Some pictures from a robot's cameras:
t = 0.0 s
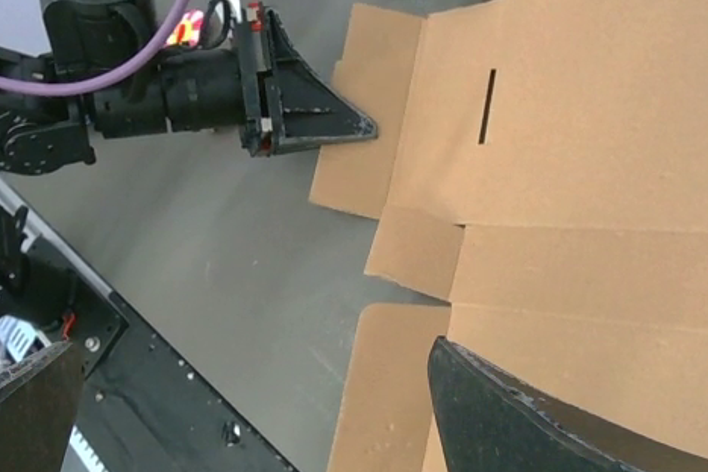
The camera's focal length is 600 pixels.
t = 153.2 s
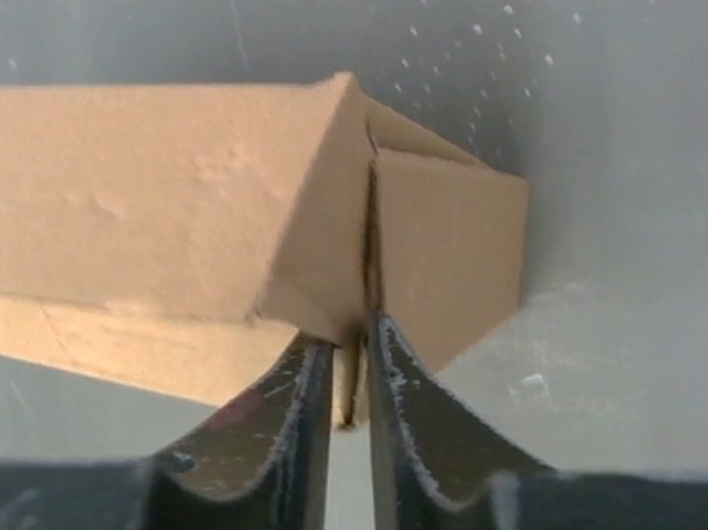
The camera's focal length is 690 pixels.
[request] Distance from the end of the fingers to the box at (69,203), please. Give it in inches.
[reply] ~2.7 inches
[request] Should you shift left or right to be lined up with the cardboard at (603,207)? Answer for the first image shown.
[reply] Right
